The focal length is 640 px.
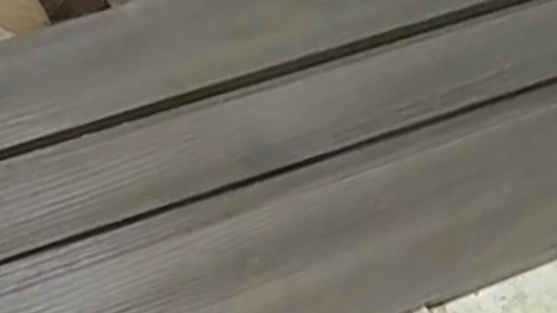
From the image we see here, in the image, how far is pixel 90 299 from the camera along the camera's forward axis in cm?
41.5

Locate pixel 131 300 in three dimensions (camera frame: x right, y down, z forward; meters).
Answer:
(-0.097, 0.096, 0.414)

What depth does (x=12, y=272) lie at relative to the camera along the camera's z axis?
41.9 cm

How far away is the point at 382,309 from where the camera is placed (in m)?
0.416

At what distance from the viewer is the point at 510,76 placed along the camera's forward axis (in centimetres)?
46.3

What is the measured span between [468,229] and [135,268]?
0.227 m

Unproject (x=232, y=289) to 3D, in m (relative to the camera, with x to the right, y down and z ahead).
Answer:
(-0.031, 0.089, 0.419)

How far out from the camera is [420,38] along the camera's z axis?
45.3 centimetres

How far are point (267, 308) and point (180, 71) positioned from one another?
0.560 ft

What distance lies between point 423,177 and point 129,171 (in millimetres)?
199

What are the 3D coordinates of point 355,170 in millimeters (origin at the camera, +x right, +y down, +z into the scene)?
(53, 11, 440)

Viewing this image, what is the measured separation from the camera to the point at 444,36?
0.455m

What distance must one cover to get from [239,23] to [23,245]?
0.698 ft

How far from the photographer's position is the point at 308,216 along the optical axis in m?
0.432

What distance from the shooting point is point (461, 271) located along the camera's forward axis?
0.418 m

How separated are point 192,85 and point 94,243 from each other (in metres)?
0.125

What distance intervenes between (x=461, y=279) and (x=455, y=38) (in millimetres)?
168

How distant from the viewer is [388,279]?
420 mm
